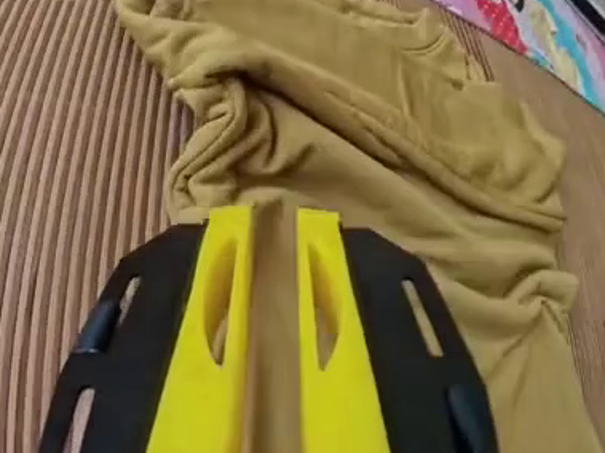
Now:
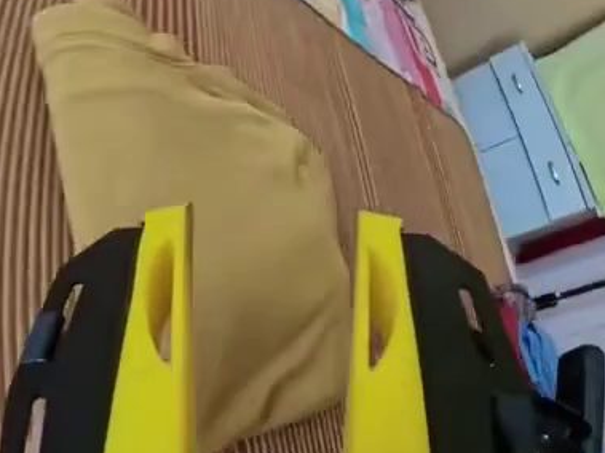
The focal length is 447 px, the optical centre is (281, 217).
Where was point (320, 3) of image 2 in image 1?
[563, 72]
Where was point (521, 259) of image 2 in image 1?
out of view
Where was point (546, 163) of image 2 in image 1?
out of view
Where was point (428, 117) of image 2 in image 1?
out of view
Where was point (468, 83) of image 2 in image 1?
out of view
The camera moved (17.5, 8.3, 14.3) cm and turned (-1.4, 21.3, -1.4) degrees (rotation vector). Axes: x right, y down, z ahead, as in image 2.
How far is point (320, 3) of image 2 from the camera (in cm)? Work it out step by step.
Match in image 1: (563, 72)
Lens distortion: too large to triangulate
Estimated depth: about 72.3 cm
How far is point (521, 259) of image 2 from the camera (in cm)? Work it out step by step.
Match in image 1: out of view, so can't triangulate
Estimated depth: about 194.6 cm
